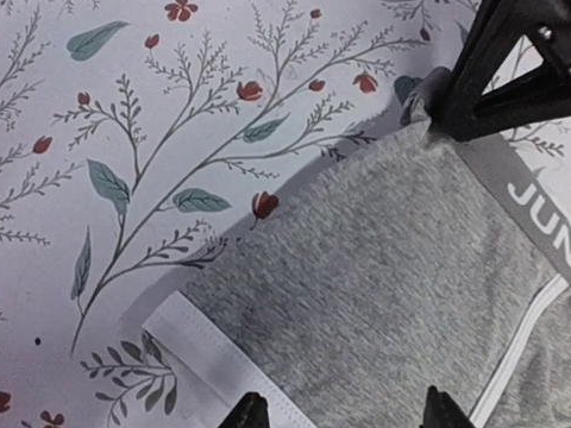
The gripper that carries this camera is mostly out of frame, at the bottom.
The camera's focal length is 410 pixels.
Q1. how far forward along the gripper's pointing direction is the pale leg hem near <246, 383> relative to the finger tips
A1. About 35mm along the axis.

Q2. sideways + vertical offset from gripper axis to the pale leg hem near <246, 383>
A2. You'd move 38mm left and 34mm down.

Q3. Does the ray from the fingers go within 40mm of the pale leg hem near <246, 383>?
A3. No

